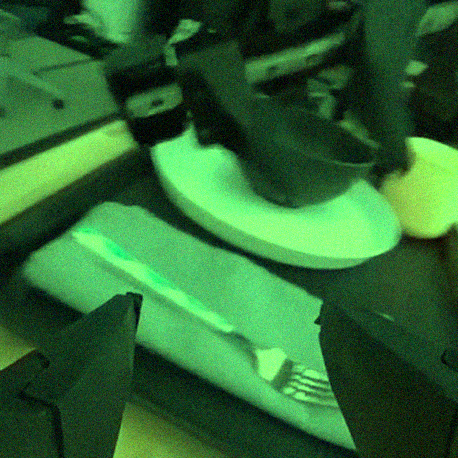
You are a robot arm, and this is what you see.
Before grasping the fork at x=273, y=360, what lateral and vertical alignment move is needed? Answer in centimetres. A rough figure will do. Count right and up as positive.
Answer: [+4, -11]
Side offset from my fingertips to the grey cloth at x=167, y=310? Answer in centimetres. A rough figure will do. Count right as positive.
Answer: -3
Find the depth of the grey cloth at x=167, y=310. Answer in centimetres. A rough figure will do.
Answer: 27
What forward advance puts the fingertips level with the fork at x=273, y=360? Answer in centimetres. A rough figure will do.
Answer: 13
